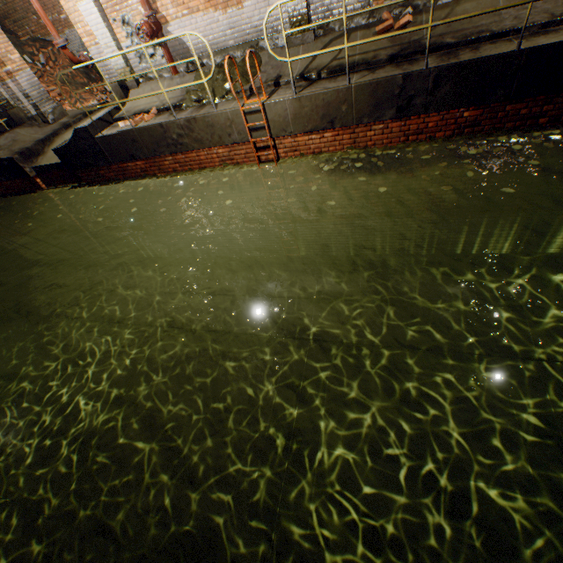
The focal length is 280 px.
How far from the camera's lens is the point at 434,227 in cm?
689

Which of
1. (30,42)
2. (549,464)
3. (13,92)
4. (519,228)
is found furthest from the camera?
(30,42)

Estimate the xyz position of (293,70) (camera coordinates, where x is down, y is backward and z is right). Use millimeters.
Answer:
(-4593, -6137, 259)

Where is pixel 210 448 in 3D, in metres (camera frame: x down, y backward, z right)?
(3.96, -6.68, -1.68)

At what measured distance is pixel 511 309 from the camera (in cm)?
668

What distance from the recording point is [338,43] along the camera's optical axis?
19.9 feet

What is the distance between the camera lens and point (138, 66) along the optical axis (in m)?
7.72

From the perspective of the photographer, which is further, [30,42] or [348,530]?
[30,42]

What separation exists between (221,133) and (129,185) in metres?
3.58

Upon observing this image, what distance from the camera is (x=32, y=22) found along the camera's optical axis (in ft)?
39.7

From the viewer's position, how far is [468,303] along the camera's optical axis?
6957 mm

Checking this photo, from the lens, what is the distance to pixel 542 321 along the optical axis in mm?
6406

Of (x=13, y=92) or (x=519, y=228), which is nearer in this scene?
(x=519, y=228)

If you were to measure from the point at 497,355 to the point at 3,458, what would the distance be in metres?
12.9

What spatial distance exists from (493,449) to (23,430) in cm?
1201

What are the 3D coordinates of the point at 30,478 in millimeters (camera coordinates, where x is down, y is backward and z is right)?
(4952, -7059, -6298)

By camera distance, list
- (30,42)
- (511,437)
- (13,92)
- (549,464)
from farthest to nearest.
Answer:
(30,42) → (13,92) → (511,437) → (549,464)

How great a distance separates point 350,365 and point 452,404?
226 cm

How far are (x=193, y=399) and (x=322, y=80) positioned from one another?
320 inches

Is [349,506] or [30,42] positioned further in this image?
[30,42]

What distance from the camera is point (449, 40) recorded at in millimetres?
5023

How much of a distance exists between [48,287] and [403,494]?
47.1 feet

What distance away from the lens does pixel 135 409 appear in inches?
302
